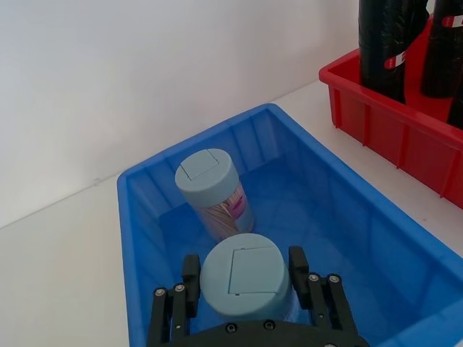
dist the tall black roll at 444,56 to the pale blue-grey lid at 206,176?
A: 65.1 cm
B: 42.8 cm
C: 28.1 cm
D: 99.1 cm
-> C
Judging by the image, how wide do you think the pale blue-grey lid at 206,176 is?
A: 4.0 cm
B: 2.7 cm
-> A
